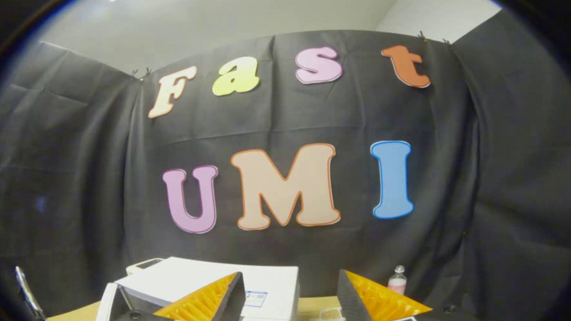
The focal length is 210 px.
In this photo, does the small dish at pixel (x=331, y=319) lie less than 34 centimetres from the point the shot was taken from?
no
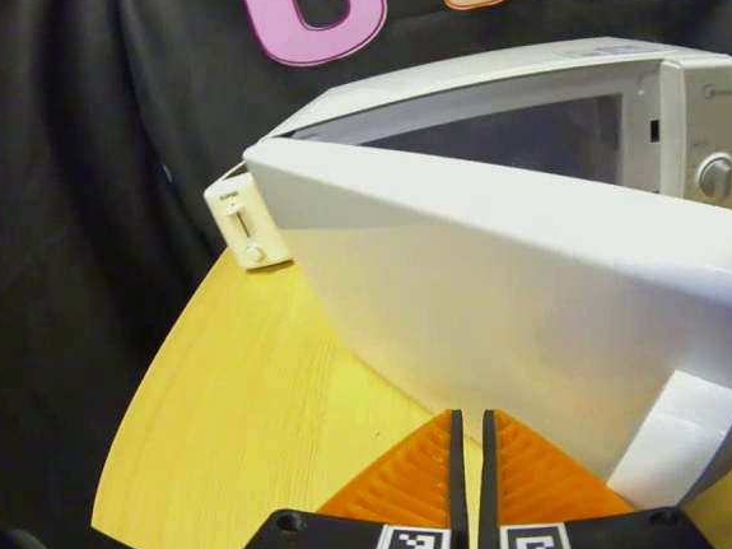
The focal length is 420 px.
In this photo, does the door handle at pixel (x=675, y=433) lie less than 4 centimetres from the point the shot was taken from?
no
